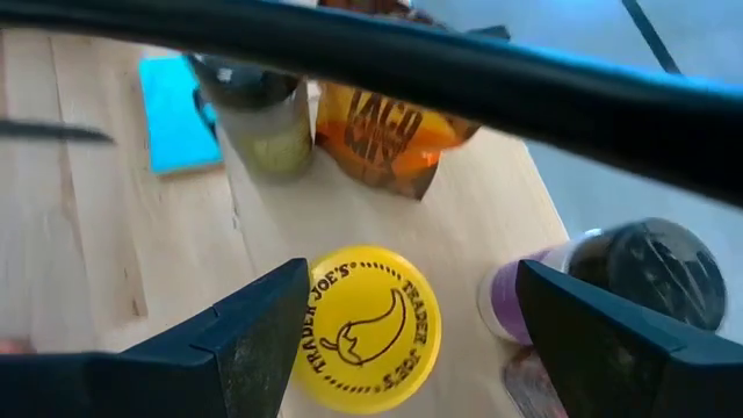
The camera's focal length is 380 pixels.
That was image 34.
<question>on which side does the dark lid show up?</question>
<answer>Left</answer>
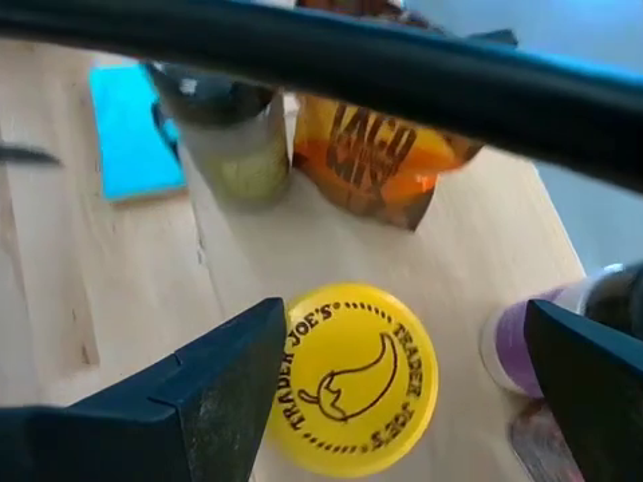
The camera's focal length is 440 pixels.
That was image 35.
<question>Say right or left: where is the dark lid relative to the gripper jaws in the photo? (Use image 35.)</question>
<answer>Left</answer>
